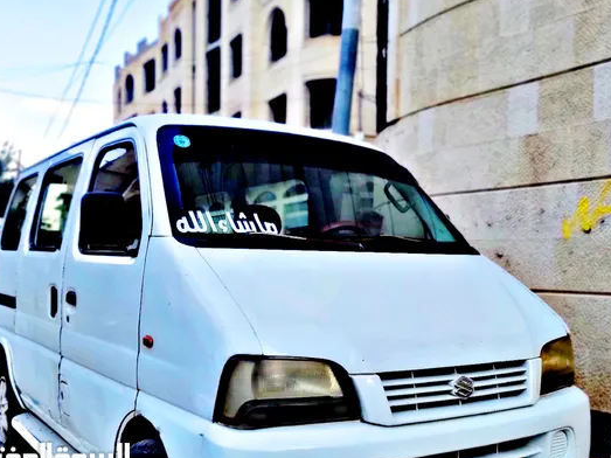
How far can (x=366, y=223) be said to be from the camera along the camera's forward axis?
3.21 m

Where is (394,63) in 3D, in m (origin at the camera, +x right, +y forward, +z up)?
(0.90, 6.58, 1.68)

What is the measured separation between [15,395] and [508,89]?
4.25 metres

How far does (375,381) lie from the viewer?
6.86 feet

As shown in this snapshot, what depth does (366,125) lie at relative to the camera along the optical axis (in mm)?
16947

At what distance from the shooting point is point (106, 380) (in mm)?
2776

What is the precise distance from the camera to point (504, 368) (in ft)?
7.88

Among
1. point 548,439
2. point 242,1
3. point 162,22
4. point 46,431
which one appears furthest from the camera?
point 162,22

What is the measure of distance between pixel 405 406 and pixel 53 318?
217 centimetres

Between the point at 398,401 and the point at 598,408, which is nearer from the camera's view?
the point at 398,401

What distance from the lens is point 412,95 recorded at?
626cm

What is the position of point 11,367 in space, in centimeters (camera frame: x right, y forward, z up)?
(-192, 418, -90)

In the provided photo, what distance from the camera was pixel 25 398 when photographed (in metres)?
3.94

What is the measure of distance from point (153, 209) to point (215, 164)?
17.0 inches

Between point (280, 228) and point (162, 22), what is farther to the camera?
point (162, 22)

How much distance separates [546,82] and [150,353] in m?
3.75

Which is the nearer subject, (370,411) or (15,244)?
(370,411)

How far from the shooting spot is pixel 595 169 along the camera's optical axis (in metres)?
4.48

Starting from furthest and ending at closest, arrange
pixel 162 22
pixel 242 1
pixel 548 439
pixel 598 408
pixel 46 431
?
pixel 162 22 > pixel 242 1 > pixel 598 408 > pixel 46 431 > pixel 548 439

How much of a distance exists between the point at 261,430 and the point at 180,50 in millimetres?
28759

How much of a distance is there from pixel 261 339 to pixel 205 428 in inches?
13.2

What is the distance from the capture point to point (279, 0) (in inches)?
768

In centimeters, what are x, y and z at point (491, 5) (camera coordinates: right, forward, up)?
(153, 534, 184)
